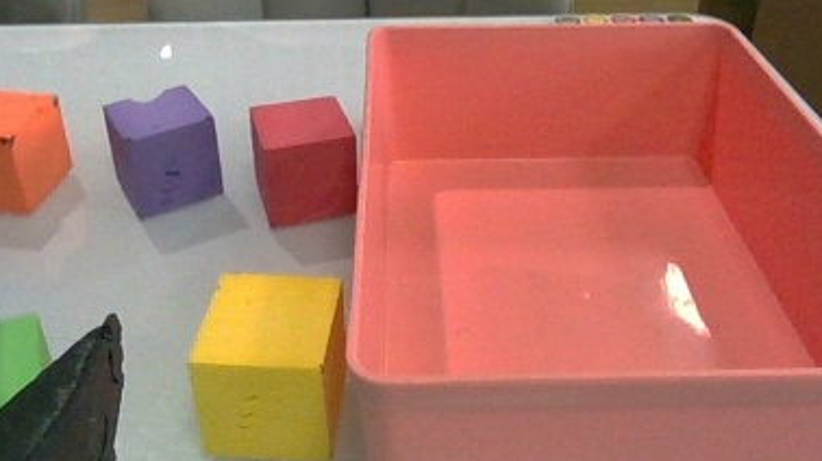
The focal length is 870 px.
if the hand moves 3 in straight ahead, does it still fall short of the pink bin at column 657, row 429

yes

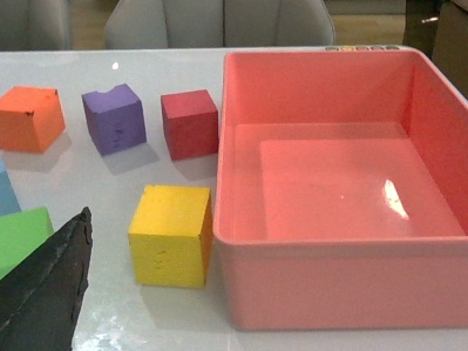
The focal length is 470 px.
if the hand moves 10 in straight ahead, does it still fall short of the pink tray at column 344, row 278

no

